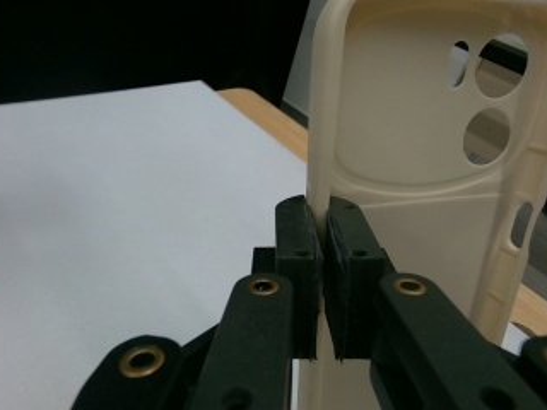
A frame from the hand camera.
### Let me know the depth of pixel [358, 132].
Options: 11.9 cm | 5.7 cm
11.9 cm

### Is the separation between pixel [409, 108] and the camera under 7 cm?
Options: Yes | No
No

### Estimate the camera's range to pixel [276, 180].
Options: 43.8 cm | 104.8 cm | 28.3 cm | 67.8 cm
43.8 cm

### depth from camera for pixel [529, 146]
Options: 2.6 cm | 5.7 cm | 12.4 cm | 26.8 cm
12.4 cm

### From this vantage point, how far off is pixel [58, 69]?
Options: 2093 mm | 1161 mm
1161 mm

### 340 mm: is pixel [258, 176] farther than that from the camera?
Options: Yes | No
Yes

